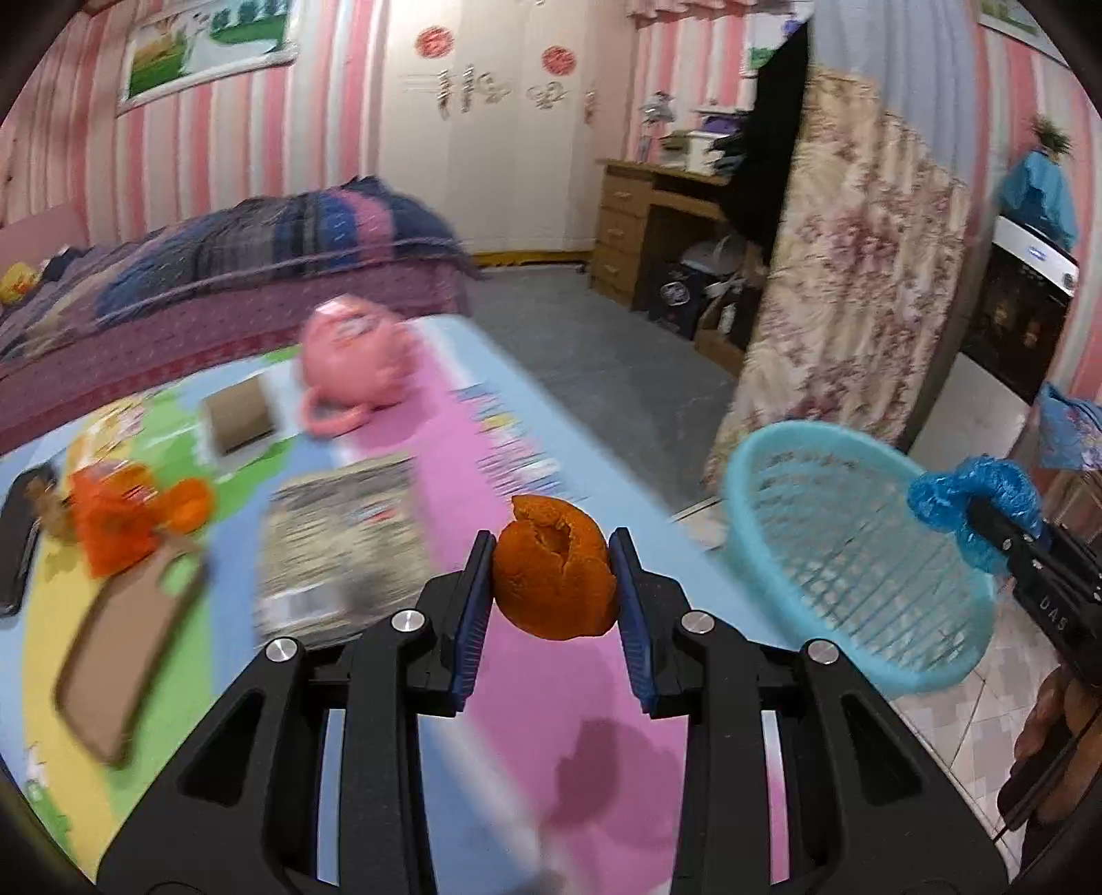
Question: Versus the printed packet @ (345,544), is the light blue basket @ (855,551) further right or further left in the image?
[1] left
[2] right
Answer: [2] right

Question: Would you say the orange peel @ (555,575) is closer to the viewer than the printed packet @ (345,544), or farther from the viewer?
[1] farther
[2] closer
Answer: [2] closer

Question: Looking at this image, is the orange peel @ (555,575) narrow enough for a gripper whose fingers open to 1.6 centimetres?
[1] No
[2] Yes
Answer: [1] No

